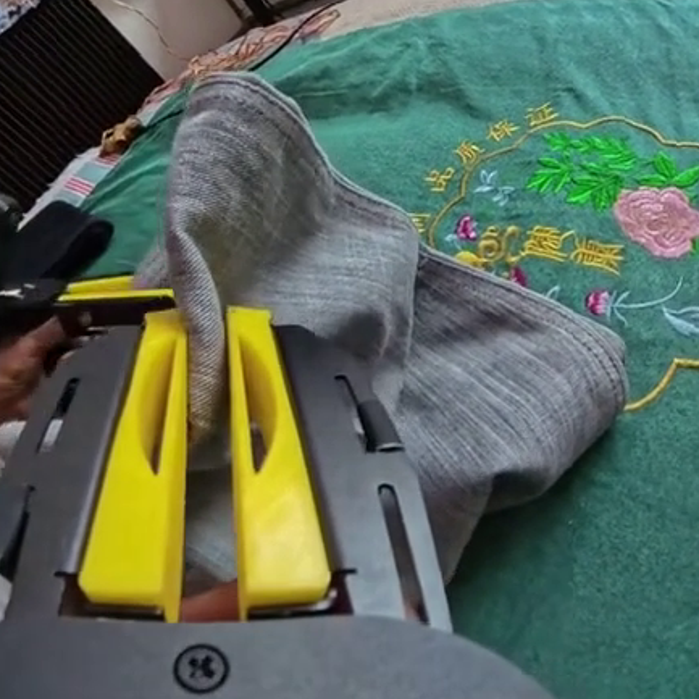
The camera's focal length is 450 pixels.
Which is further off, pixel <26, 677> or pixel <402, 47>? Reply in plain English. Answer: For pixel <26, 677> versus pixel <402, 47>, the deeper object is pixel <402, 47>.
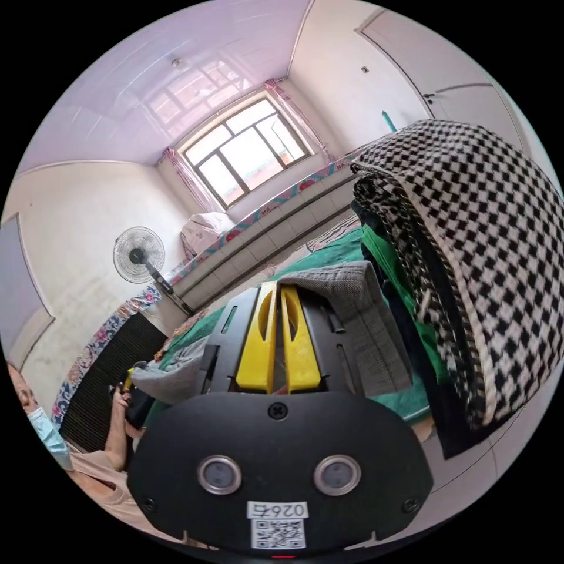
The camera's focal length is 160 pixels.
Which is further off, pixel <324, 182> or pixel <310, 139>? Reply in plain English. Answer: For pixel <324, 182> versus pixel <310, 139>, the deeper object is pixel <310, 139>.
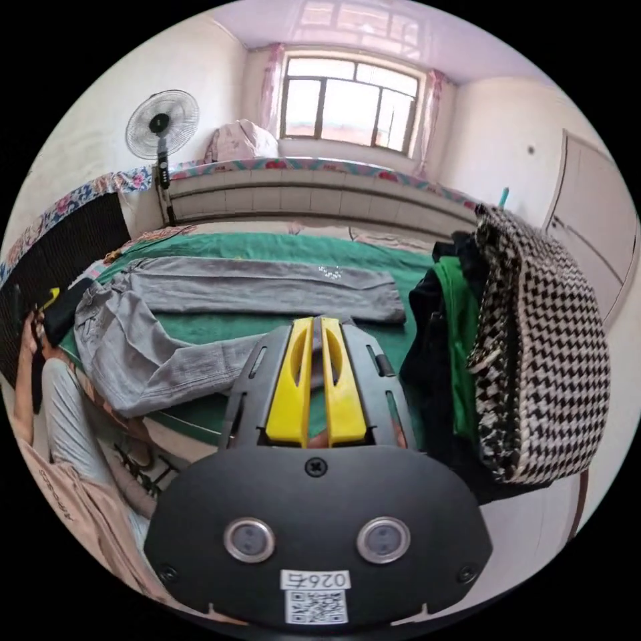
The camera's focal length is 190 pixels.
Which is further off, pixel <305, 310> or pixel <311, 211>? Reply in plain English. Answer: For pixel <305, 310> versus pixel <311, 211>, the deeper object is pixel <311, 211>.
